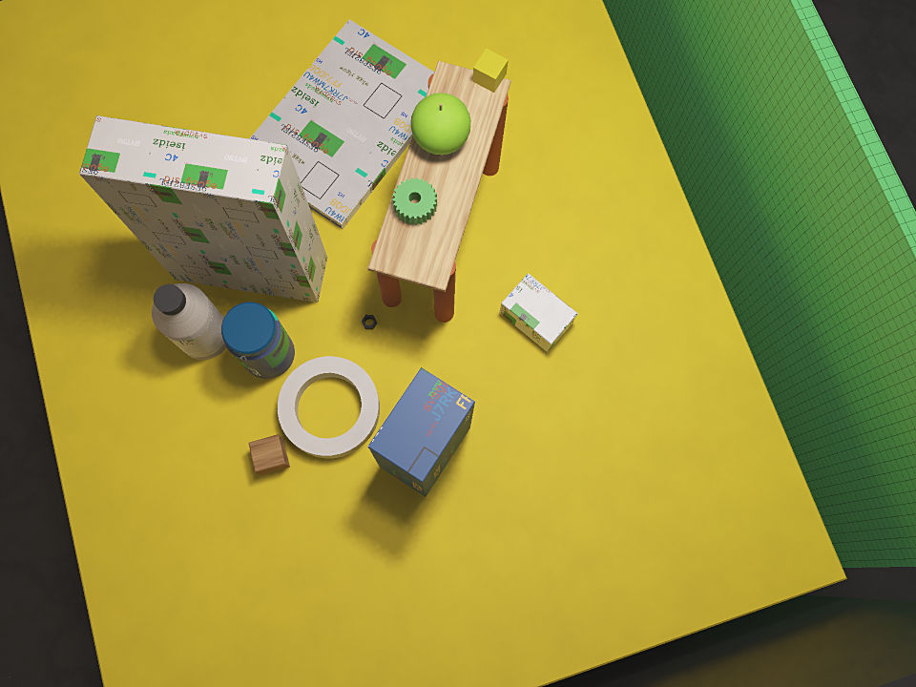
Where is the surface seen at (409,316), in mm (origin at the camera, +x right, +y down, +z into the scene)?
(-58, -33, 1041)

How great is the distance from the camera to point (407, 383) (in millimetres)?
1020

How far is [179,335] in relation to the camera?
0.925 m

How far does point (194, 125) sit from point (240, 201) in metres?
0.388

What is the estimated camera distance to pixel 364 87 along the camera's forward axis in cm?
109.9

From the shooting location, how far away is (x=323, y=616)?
3.120ft

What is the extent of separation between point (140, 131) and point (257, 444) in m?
0.359

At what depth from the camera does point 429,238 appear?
89.0 cm

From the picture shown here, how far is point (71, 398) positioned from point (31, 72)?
0.438m

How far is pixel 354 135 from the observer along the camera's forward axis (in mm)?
1082

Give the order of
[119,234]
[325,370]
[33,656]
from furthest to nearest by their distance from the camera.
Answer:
[33,656], [119,234], [325,370]

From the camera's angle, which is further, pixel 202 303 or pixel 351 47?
pixel 351 47

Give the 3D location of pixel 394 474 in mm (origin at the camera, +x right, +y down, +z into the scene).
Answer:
(-70, 145, 962)

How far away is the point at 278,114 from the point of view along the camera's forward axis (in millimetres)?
1087

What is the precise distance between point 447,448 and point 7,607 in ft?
3.509

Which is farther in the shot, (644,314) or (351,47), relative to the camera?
(351,47)

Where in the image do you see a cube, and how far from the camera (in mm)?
(489, 70), 910 mm

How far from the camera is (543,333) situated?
997mm
